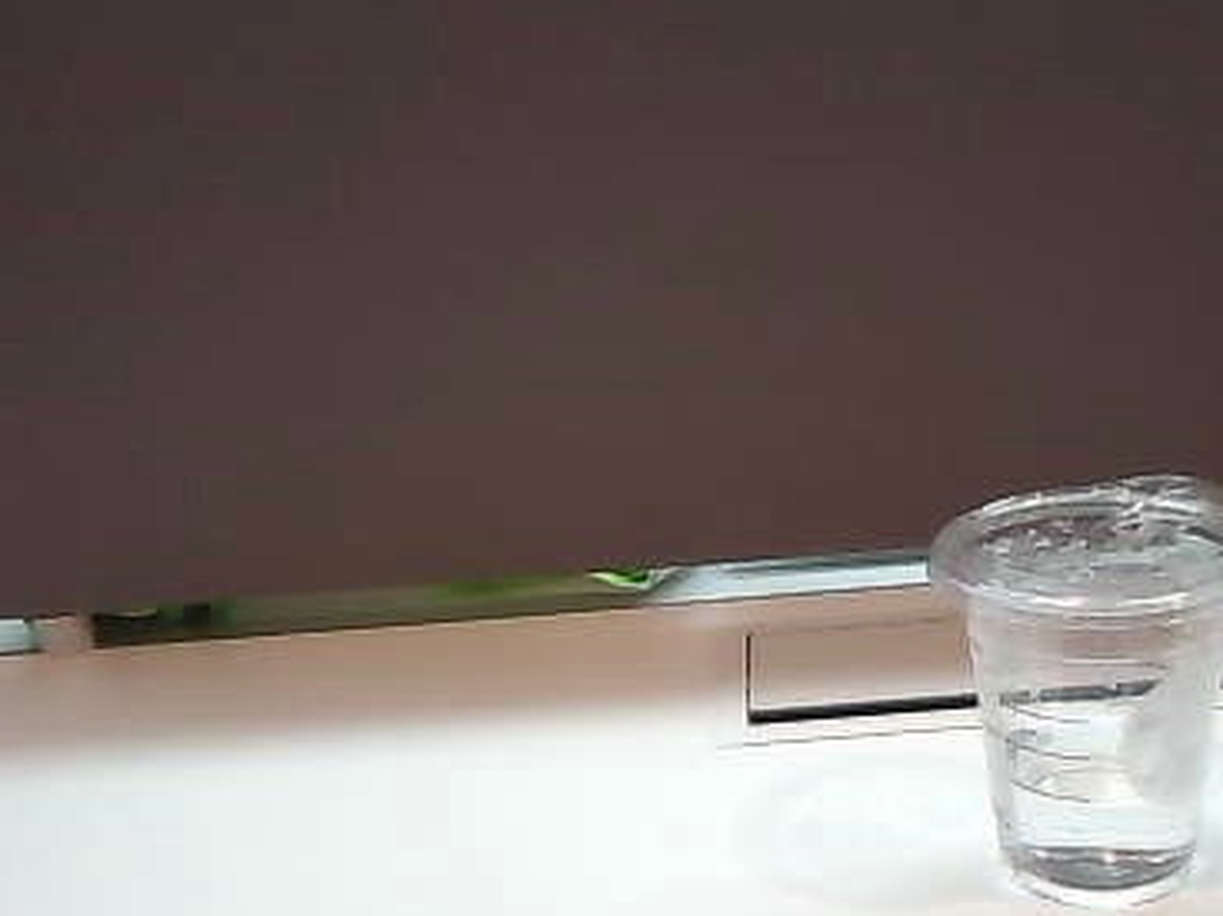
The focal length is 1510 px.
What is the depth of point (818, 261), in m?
0.625
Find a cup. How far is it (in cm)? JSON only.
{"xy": [1098, 594], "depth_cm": 40.3}
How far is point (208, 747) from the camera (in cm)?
60.0
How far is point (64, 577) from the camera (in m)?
0.681
